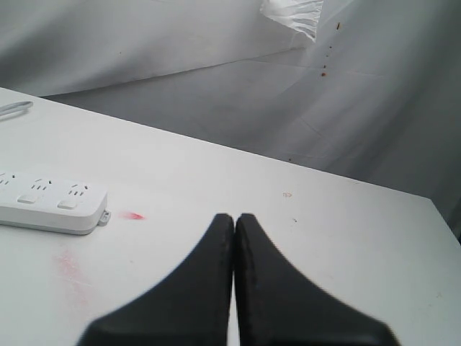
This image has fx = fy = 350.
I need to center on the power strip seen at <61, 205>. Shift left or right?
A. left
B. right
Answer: A
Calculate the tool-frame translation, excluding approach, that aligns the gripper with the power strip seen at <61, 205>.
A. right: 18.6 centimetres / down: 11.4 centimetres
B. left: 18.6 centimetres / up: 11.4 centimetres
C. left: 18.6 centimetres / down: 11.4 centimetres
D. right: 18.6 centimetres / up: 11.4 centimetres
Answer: C
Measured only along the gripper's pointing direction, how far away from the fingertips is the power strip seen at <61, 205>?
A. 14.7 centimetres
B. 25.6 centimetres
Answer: B
